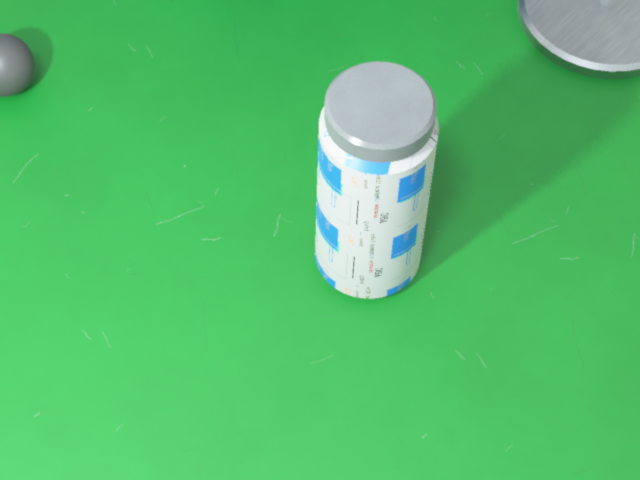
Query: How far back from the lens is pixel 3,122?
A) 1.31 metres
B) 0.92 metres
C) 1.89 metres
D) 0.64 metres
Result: B
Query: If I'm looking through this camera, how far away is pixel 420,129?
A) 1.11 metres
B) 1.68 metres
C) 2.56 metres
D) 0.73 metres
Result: D
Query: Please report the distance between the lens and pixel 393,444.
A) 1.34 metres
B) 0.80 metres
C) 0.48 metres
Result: B
